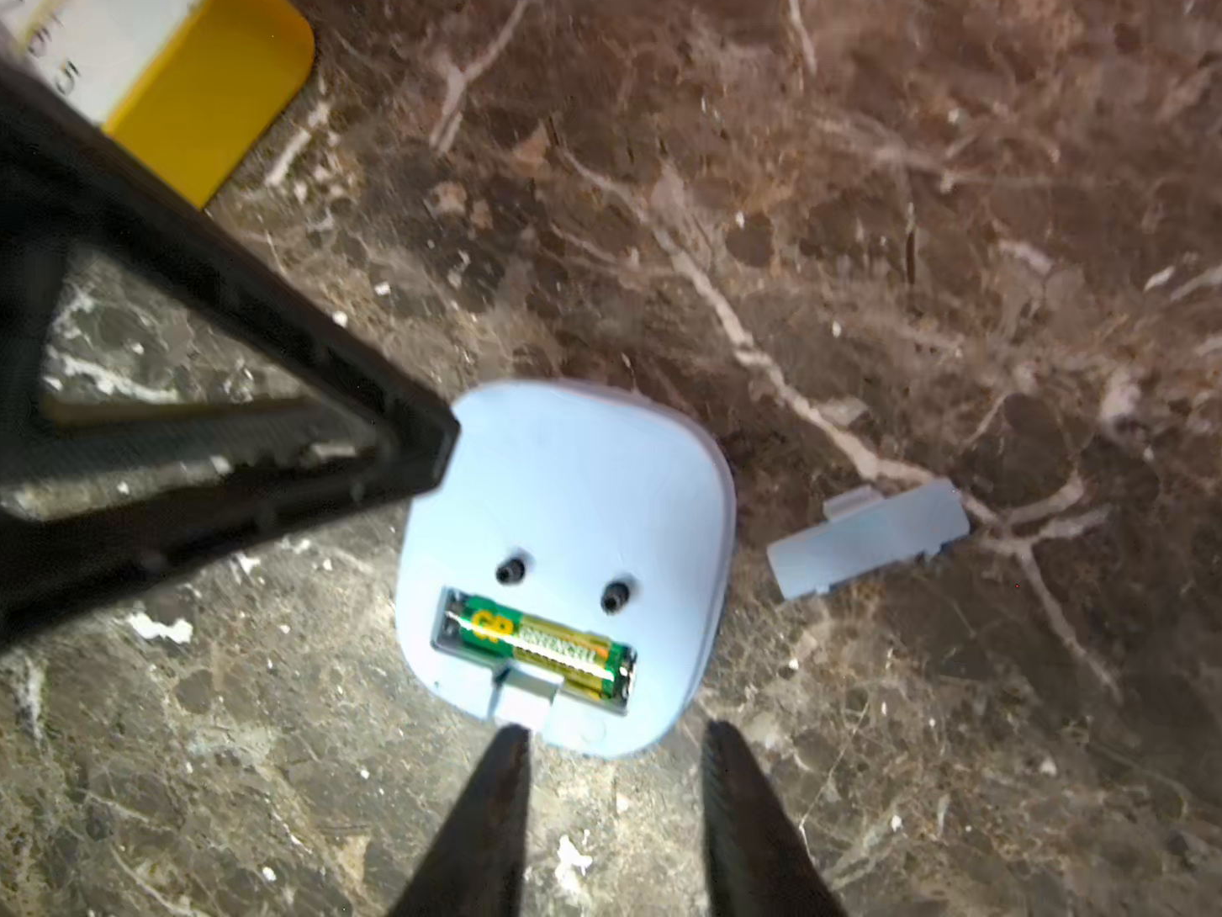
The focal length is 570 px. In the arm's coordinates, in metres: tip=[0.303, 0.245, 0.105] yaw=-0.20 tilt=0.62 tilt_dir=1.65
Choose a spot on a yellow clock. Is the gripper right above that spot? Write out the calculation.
Yellow clock: pixel (194, 82)
Spot straight below the gripper: (653, 661)
Offset right in the image ≈ -0.162 m
Offset up in the image ≈ 0.174 m
Image right, in the arm's axes = (cos(yaw), sin(yaw)) = (cos(-0.20), sin(-0.20)) = (0.980, -0.199)
Image up, in the arm's axes = (-sin(yaw), cos(yaw)) = (0.199, 0.980)
Move = offset right * image right + offset up * image up = -0.162 * (0.980, -0.199) + 0.174 * (0.199, 0.980) = (-0.124, 0.203) m
Goal = tip + move = (0.303, 0.245) + (-0.124, 0.203) = (0.179, 0.448) m
Length of the move = sqrt((-0.124)^2 + 0.203^2) = 0.238 m
Lined up (within 0.02 m)? 0.238 >= 0.02, so no
